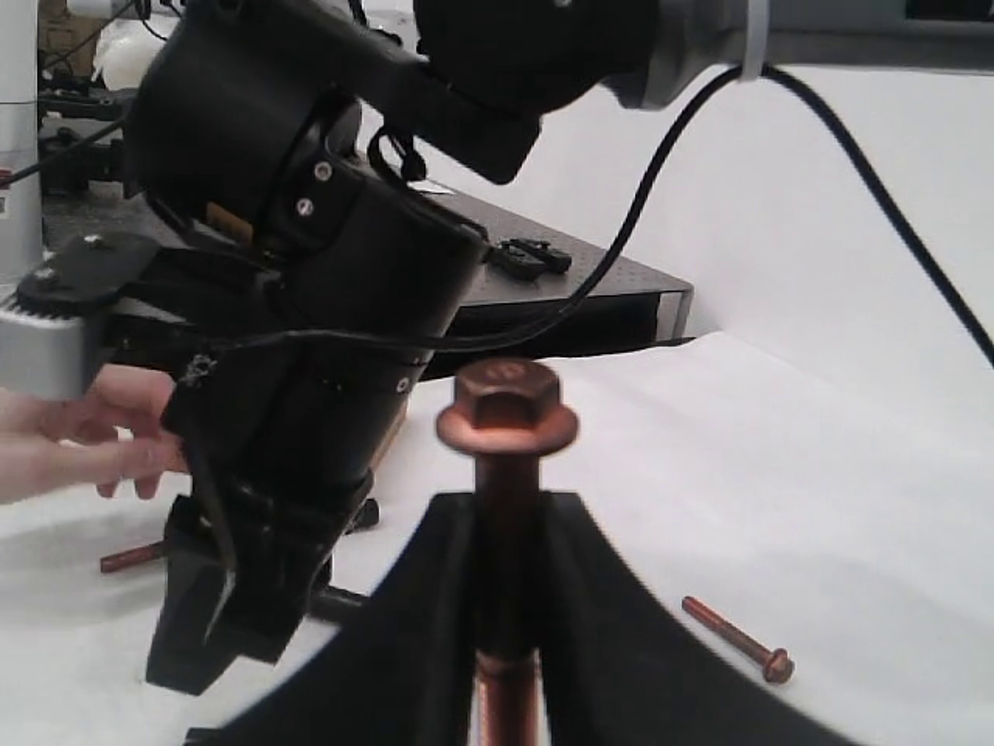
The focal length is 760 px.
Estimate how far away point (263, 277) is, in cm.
21.0
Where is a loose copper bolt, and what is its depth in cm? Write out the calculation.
Location: (738, 641)
Endpoints: (699, 600), (790, 677)
Size in the image = sqrt((790 - 699)**2 + (677 - 600)**2) = 119 px
Physical size ~ 6.9 cm
Distance = focal length * physical size / size in the image = 760 * 6.9 / 119 = 44.1 cm
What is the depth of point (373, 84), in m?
0.197
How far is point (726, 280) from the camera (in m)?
0.948
